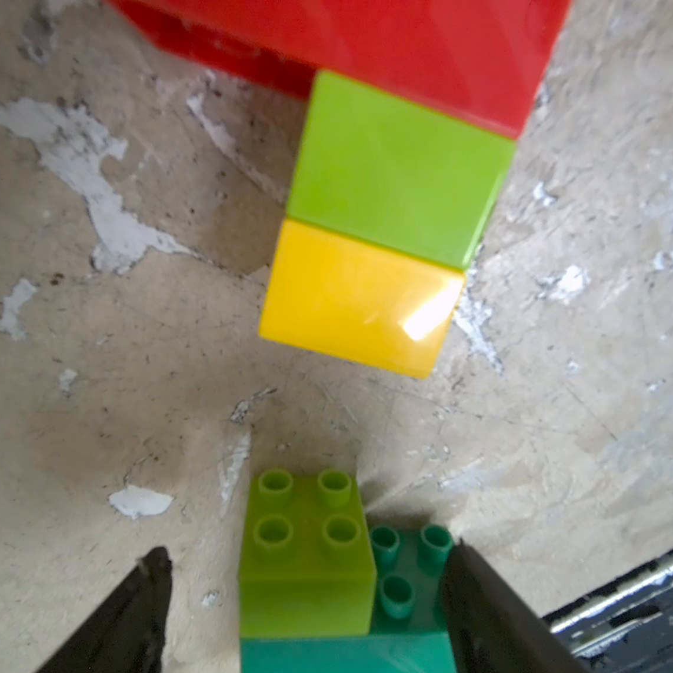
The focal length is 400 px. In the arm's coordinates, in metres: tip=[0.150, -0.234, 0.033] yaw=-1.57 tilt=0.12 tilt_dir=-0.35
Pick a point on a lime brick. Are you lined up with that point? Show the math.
Lime brick: at (305, 586)
Where the gripper would land: (316, 570)
Gap right in the image ≈ -0.003 m
Gap up in the image ≈ 0.002 m
Image right, in the arm's axes = (cos(yaw), sin(yaw)) = (cos(-1.57), sin(-1.57)) = (0.001, -1.000)
Image up, in the arm's axes = (-sin(yaw), cos(yaw)) = (1.000, 0.001)
Move = gap right · image right + gap up · image up = -0.003 · (0.001, -1.000) + 0.002 · (1.000, 0.001) = (0.002, 0.003) m
New position = tip + move = (0.150, -0.234) + (0.002, 0.003) = (0.152, -0.231) m
Distance to move = √(0.002² + 0.003²) = 0.004 m
Lined up (within 0.02 m)? 0.004 < 0.02, so yes
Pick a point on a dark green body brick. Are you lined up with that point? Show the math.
Dark green body brick: at (409, 569)
Where the gripper would land: (316, 570)
Gap right in the image ≈ 0.027 m
Gap up in the image ≈ -0.014 m
Image right, in the arm's axes = (cos(yaw), sin(yaw)) = (cos(-1.57), sin(-1.57)) = (0.001, -1.000)
Image up, in the arm's axes = (-sin(yaw), cos(yaw)) = (1.000, 0.001)
Move = gap right · image right + gap up · image up = 0.027 · (0.001, -1.000) + (-0.014) · (1.000, 0.001) = (-0.014, -0.027) m
New position = tip + move = (0.150, -0.234) + (-0.014, -0.027) = (0.136, -0.261) m
Distance to move = √((-0.014)² + (-0.027)²) = 0.030 m
Lined up (within 0.02 m)? 0.030 ≥ 0.02, so no
